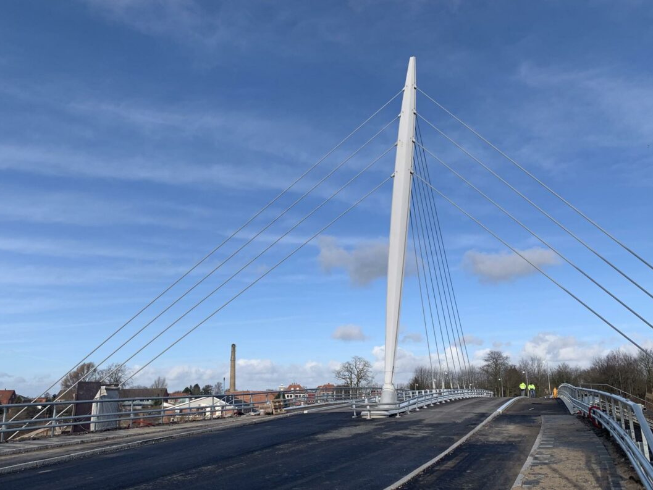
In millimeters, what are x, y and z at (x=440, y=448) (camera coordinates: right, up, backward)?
(2905, -5184, -14519)

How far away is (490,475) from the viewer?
1089cm

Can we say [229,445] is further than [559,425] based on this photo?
No

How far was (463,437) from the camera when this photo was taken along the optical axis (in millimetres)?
16595

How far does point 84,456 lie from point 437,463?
847 cm

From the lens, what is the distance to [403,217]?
2621 centimetres

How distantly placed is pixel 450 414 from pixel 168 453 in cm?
1575

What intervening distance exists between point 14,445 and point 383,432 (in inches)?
437

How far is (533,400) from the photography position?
137 feet

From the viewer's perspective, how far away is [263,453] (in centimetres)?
1397

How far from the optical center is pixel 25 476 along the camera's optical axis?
441 inches

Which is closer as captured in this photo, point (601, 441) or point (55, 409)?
point (601, 441)

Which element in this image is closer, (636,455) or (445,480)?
(636,455)

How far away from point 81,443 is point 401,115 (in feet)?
66.9

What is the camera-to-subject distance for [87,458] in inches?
534

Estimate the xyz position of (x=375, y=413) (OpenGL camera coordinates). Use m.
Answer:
(2.13, -7.36, -24.87)

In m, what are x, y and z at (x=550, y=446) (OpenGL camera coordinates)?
(5.55, -5.00, -14.22)

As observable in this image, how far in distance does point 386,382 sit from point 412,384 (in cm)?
5555

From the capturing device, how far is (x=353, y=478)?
10.6m

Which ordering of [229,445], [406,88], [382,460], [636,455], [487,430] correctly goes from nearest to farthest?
[636,455], [382,460], [229,445], [487,430], [406,88]

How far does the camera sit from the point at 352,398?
44923 mm

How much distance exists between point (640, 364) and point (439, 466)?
7062 centimetres

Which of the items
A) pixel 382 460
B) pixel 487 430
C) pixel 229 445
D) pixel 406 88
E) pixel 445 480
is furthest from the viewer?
pixel 406 88
